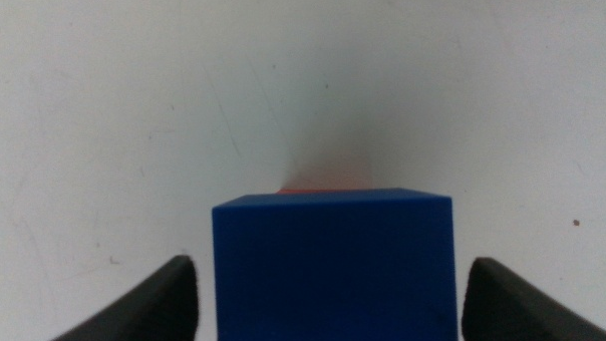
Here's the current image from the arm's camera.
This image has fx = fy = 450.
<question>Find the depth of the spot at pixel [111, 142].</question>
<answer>237 mm</answer>
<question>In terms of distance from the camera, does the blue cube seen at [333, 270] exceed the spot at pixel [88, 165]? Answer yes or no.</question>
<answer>No</answer>
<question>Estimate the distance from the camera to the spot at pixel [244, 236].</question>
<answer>127 mm</answer>
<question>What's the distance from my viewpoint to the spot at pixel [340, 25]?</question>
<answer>239 mm</answer>
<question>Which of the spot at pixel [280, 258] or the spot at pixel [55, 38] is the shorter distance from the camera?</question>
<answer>The spot at pixel [280, 258]</answer>
